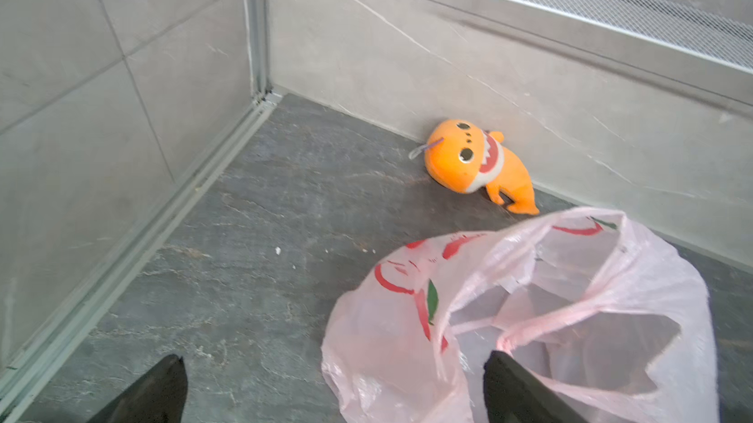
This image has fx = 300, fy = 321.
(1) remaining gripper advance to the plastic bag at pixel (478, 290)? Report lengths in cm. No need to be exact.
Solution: 12 centimetres forward.
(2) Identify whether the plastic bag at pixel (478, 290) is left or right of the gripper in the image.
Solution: The plastic bag at pixel (478, 290)? right.
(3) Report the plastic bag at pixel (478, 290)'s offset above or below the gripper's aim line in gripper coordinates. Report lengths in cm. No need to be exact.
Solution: Move 8 centimetres down.
